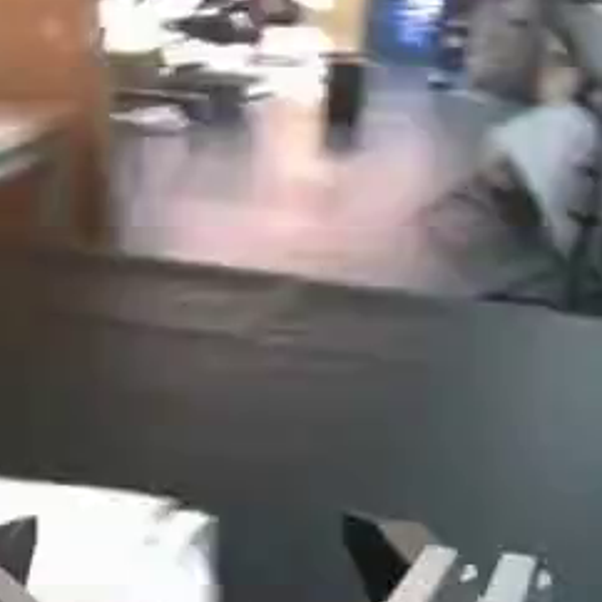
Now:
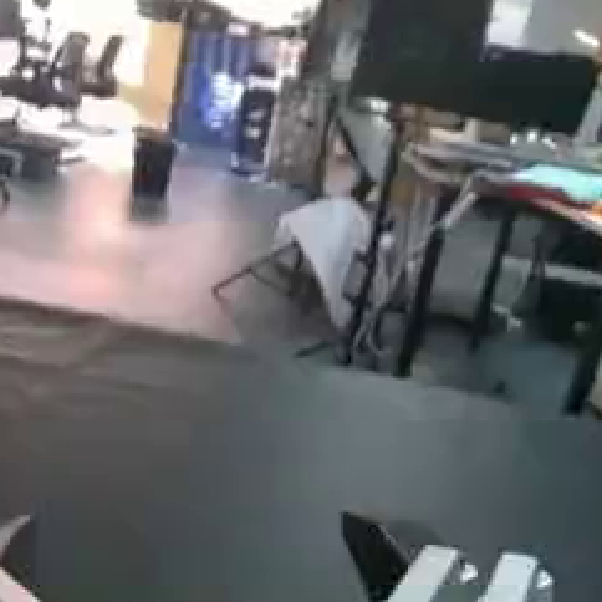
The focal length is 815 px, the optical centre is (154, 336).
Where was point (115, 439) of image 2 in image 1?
[297, 411]
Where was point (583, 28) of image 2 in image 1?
out of view
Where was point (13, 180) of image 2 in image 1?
[201, 124]
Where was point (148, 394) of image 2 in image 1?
[333, 358]
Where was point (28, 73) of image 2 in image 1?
[210, 11]
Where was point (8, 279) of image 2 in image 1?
[199, 229]
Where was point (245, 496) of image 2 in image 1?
[445, 474]
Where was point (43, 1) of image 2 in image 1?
out of view
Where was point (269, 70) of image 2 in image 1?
out of view
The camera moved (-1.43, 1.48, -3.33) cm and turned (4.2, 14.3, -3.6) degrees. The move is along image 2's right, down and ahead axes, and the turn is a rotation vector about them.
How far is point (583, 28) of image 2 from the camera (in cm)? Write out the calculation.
Match in image 1: out of view, so can't triangulate
Depth by eye ≈ 581.4 cm
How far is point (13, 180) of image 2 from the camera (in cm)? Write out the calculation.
Match in image 1: (201, 124)
Lens distortion: small
With the camera's turn undone = (201, 124) rotated by (-4.2, -14.3, 3.6) degrees = (8, 181)
Shift in x = 8 - 13 = -5 px, too small to triangulate
Depth by eye ≈ 528.5 cm
